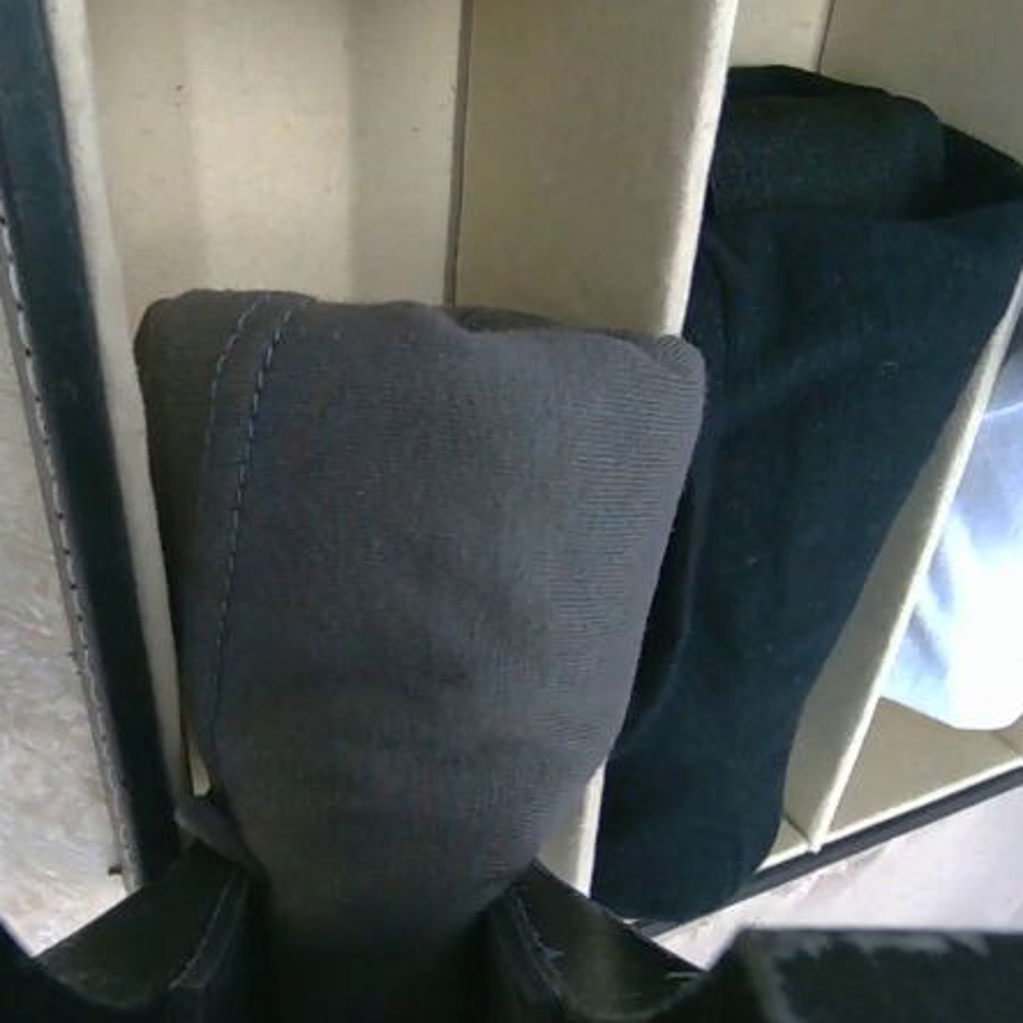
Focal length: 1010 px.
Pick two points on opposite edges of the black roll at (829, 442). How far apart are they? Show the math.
Actual size ≈ 12.1 cm
Edges: (745, 881), (897, 97)
Apparent size = sqrt((897 - 745)^2 + (881 - 97)^2) = 799 px
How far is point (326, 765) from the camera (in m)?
0.097
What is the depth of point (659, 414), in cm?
9.7
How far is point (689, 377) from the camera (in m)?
0.098
